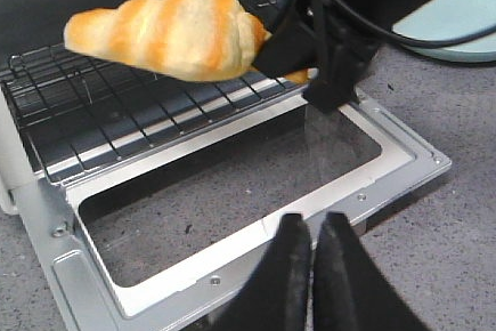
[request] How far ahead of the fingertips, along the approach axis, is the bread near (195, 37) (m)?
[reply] 0.246 meters
